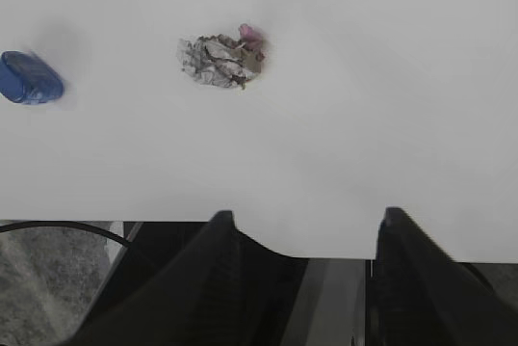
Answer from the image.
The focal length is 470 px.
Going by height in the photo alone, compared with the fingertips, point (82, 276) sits lower.
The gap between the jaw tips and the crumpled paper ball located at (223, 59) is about 19.8cm.
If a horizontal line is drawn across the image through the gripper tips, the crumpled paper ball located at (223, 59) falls above it.
